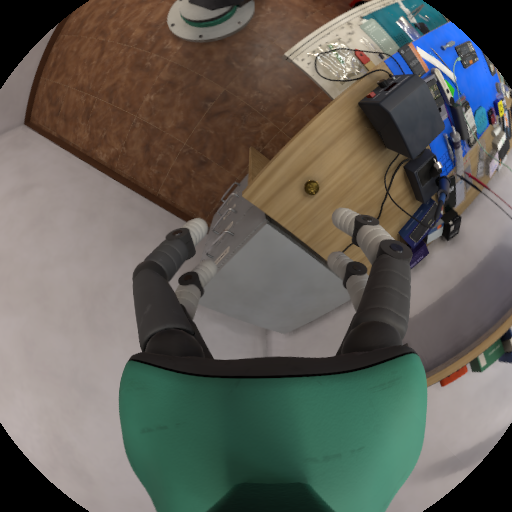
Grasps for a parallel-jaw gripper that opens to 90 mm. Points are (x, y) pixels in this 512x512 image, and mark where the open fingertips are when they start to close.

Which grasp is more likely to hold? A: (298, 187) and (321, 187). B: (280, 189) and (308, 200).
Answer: A

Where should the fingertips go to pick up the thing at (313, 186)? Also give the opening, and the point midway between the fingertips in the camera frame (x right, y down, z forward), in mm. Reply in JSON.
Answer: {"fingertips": [[301, 192], [320, 179]], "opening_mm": 56, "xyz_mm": [125, -160, 386]}

